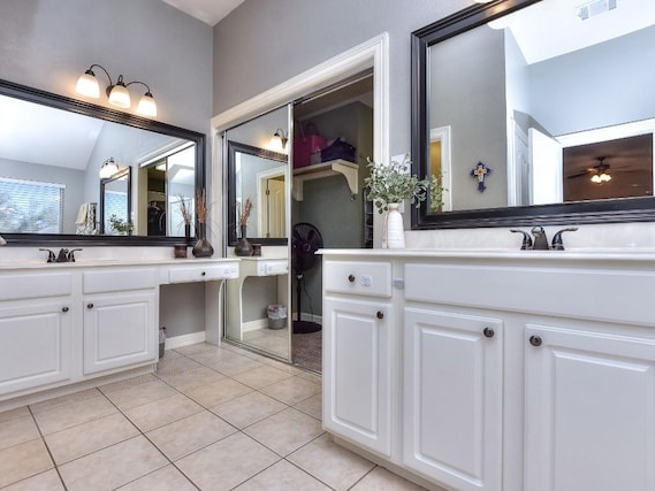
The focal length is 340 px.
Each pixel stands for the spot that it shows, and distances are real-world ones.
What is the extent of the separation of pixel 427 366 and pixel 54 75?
3114 millimetres

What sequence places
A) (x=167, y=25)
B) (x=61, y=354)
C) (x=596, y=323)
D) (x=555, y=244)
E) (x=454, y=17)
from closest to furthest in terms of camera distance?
(x=596, y=323)
(x=555, y=244)
(x=454, y=17)
(x=61, y=354)
(x=167, y=25)

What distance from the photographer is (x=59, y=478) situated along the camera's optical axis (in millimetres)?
1398

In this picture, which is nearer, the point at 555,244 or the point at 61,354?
the point at 555,244

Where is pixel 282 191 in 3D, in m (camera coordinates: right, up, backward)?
(-0.38, 0.47, -2.98)

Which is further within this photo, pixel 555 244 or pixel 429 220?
pixel 429 220

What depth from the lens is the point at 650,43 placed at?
1.19m

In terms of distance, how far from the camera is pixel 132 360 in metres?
2.40

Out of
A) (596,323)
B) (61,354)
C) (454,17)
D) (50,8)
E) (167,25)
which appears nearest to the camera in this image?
(596,323)

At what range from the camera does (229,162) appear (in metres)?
3.32

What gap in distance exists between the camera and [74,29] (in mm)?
2597

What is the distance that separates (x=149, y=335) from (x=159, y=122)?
179cm

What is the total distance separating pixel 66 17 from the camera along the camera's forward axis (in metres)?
2.56

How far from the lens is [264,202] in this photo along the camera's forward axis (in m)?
3.14

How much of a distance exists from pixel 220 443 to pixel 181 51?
322cm

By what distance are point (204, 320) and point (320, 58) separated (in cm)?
251

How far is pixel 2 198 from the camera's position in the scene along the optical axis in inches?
91.0

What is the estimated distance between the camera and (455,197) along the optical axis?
1672mm

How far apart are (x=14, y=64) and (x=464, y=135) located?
2.92 meters

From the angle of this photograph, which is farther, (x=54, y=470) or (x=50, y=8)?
(x=50, y=8)

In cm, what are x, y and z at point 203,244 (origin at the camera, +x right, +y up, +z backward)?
(-109, 1, -305)

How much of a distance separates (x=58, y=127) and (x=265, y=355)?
7.59ft

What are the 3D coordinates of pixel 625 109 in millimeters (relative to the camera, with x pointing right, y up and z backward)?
(1120, 510, -1230)
